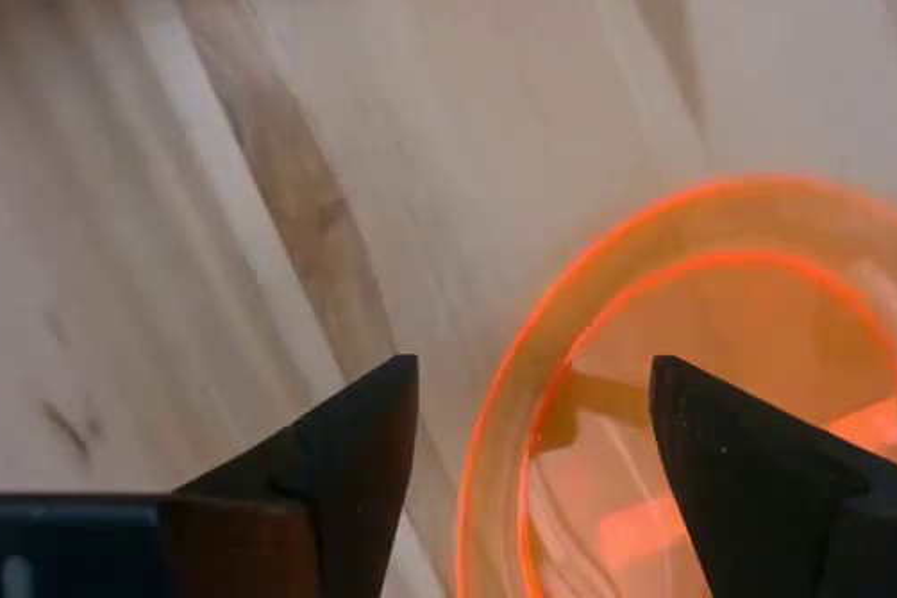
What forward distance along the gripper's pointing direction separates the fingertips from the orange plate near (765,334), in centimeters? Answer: 4.5
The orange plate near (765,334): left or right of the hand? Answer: right
